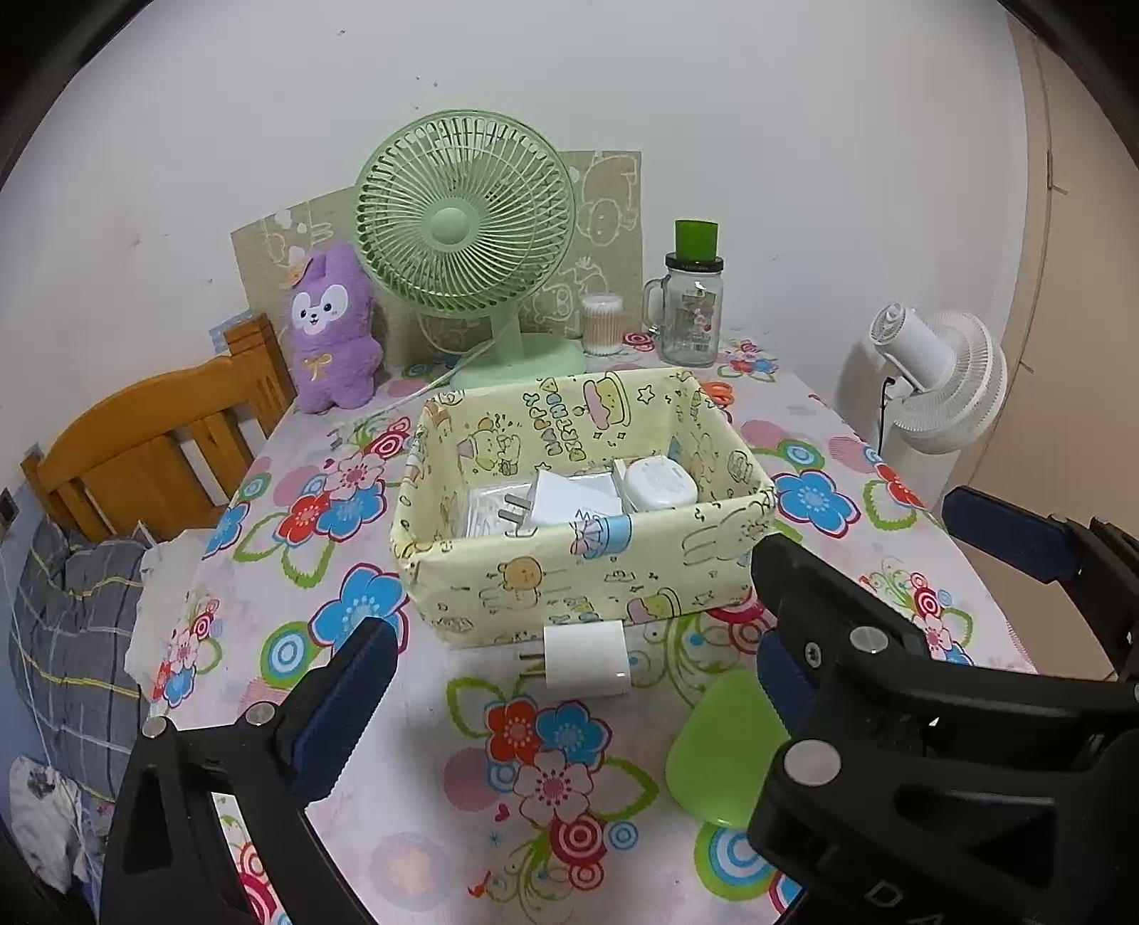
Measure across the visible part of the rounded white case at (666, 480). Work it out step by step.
True size ≈ 4.9 cm
Edges: (622, 488), (692, 477)
Size in the image = √((692 − 622)² + (488 − 477)²) = 71 px
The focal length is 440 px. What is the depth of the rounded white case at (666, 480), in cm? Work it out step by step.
Depth = focal length × true size ÷ size in the image = 440 × 4.9 ÷ 71 = 30.4 cm
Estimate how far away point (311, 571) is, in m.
0.311
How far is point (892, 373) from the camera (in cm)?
61.1
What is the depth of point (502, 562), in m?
0.194
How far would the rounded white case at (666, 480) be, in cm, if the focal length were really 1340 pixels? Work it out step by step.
Depth = focal length × true size ÷ size in the image = 1340 × 4.9 ÷ 71 = 92.5 cm
